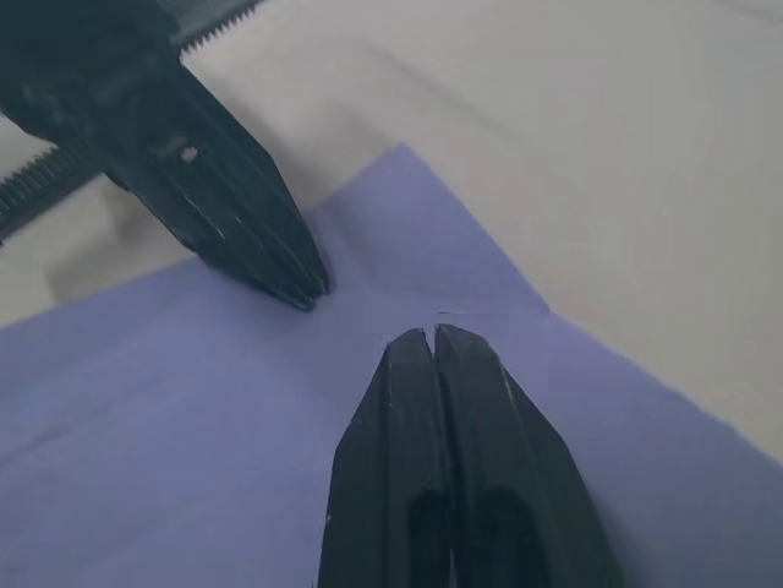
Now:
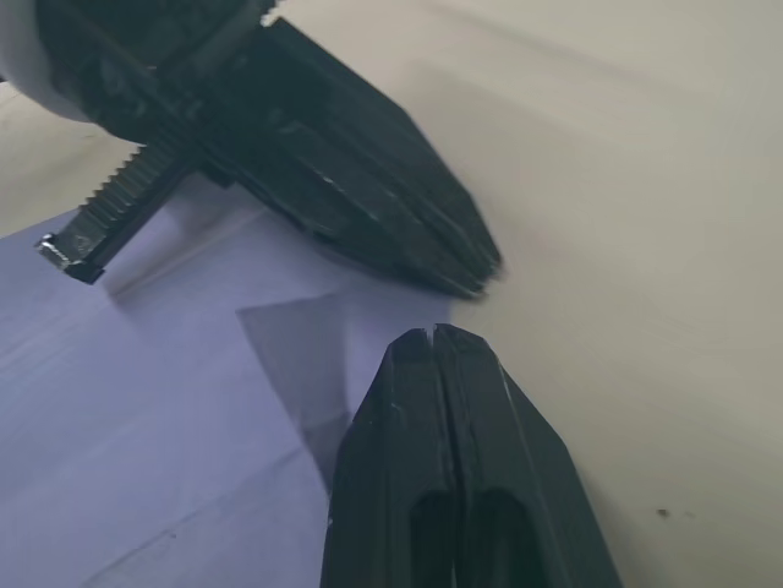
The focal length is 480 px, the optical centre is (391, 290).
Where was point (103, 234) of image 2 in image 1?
moved
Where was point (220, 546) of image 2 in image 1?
out of view
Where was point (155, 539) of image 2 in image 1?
out of view
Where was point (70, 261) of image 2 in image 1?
moved
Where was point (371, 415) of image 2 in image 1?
on the gripper
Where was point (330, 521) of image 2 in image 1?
on the gripper
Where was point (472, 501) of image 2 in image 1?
on the gripper
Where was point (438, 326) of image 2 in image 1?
on the gripper
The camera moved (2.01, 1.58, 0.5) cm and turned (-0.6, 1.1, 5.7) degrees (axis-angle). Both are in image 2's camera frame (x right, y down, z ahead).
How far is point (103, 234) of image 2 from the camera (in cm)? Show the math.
Same point in image 1: it moved, so can't triangulate
Estimated depth ~ 10.5 cm
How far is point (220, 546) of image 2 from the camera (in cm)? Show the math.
Same point in image 1: out of view, so can't triangulate
Estimated depth ~ 8.3 cm
